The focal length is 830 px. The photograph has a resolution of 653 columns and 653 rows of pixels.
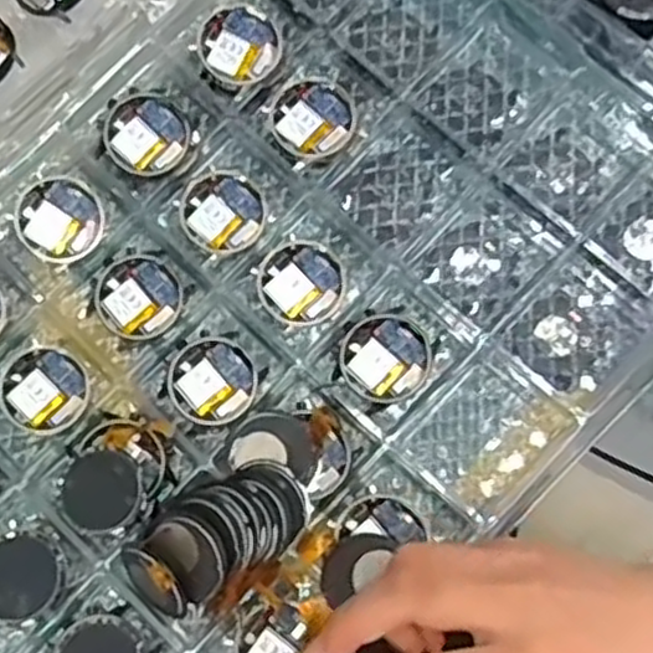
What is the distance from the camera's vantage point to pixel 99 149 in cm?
43.6

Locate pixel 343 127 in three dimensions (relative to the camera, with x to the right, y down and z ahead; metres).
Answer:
(0.008, -0.106, 0.453)

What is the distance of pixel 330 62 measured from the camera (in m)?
0.468

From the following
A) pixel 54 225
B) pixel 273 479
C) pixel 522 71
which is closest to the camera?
pixel 273 479

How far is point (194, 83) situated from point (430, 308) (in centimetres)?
17.5

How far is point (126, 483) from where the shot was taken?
389 millimetres

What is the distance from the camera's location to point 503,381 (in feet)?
1.409

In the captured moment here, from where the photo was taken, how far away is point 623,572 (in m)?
0.328

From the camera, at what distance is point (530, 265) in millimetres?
442

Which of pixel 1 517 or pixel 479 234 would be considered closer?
pixel 1 517

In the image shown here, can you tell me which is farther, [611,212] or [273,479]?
[611,212]

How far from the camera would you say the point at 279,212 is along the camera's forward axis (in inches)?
17.71

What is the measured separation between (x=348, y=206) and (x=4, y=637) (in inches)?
10.93

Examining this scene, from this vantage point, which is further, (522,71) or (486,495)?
(522,71)

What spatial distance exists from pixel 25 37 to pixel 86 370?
18.2 centimetres

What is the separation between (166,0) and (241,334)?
0.193 meters

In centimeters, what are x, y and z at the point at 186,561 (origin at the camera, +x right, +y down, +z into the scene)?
(-6.4, 10.8, 37.3)

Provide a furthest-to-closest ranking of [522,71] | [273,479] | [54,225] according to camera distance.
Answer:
[522,71], [54,225], [273,479]

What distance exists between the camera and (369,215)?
1.470 ft

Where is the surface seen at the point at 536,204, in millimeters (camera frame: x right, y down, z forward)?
(109, -63, 451)

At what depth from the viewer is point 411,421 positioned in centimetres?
43.0

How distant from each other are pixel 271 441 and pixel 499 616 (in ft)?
0.481

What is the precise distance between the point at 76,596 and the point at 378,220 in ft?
0.802
